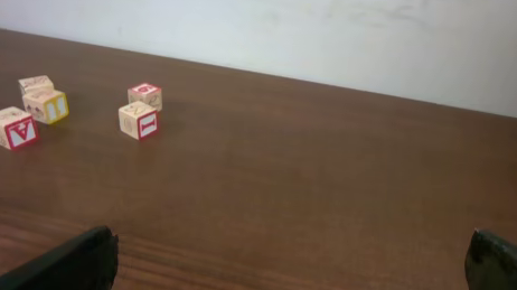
Question: Slicing the image top to bottom at a point between the angled tan block near (138,113) and the yellow-sided cube near (45,102), would the angled tan block near (138,113) be in the right or left half?
Answer: right

Question: Going left to right through the image, is the yellow-sided cube near (45,102) the first of the yellow-sided cube near (45,102) and the angled tan block near (138,113) you would count?
Answer: yes

